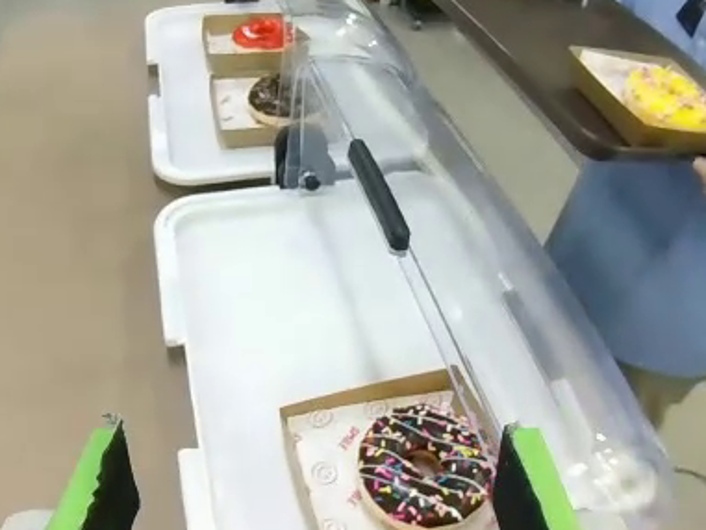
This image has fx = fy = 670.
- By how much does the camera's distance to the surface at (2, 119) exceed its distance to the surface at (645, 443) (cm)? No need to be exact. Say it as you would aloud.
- forty-three centimetres
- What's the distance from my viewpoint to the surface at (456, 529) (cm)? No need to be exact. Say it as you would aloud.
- forty-two centimetres
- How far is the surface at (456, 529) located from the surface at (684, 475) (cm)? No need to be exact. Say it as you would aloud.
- one hundred twenty-nine centimetres
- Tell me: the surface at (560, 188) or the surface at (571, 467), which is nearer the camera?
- the surface at (571, 467)
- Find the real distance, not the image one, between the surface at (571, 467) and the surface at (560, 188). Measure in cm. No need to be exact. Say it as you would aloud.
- two hundred one centimetres
